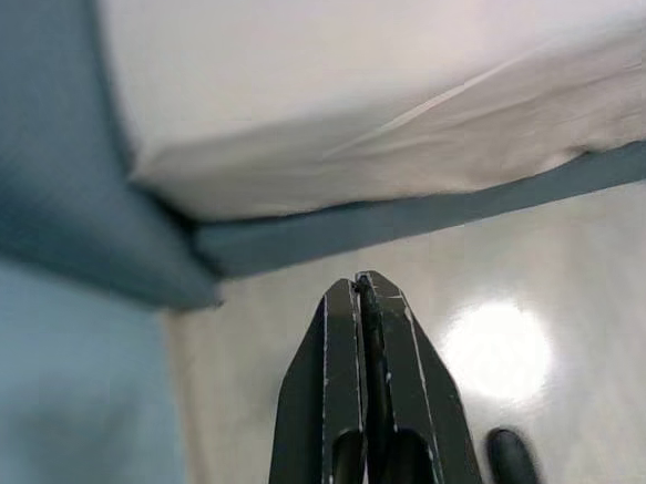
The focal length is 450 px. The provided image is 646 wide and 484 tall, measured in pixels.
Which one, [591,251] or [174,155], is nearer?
[174,155]

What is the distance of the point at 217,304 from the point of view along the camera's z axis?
2.675 feet

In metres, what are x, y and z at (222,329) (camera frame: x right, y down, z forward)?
(-0.178, 0.155, 0.803)

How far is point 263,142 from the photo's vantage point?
18.11 inches

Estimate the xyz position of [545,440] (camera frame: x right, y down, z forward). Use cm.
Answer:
(33.7, 30.0, 67.8)

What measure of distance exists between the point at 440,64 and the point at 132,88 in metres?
0.304

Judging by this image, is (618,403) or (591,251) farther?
(591,251)

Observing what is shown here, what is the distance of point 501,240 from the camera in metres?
0.792

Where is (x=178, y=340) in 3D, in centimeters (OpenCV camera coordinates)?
(-25.4, 17.5, 80.2)

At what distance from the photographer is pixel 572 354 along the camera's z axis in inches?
28.20

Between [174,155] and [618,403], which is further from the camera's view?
[618,403]

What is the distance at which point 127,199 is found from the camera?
1.622 feet

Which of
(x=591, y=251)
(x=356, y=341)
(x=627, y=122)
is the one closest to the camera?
(x=356, y=341)

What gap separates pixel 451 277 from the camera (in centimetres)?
77.6

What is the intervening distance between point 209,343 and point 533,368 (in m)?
0.539

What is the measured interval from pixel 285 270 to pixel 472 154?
1.358ft

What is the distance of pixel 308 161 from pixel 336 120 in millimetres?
62

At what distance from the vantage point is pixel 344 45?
1.433 ft

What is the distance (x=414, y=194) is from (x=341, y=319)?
0.531m

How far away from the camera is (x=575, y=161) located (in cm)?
65.8

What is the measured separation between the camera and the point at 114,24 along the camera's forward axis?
48.0 cm

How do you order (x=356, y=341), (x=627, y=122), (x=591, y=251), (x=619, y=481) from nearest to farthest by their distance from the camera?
(x=356, y=341)
(x=627, y=122)
(x=619, y=481)
(x=591, y=251)

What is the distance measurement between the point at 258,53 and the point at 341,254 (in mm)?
434
